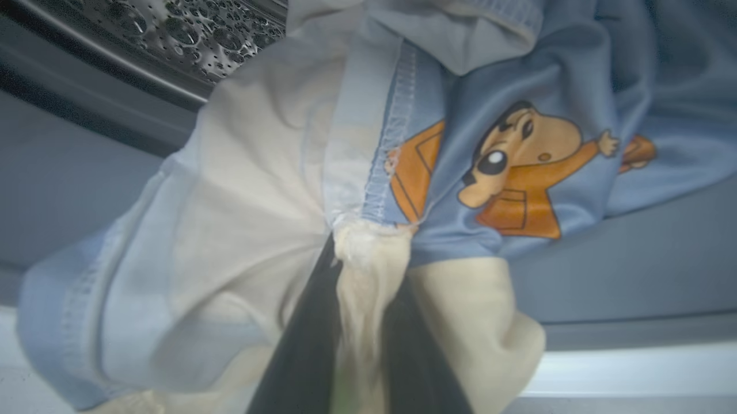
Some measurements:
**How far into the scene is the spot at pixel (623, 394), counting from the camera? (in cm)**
The depth of the spot at pixel (623, 394) is 15 centimeters.

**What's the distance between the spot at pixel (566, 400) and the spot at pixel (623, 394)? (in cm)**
The direct distance between the spot at pixel (566, 400) and the spot at pixel (623, 394) works out to 3 centimeters.

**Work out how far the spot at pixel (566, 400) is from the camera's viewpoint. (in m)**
The range from the camera to the spot at pixel (566, 400) is 0.16 meters.

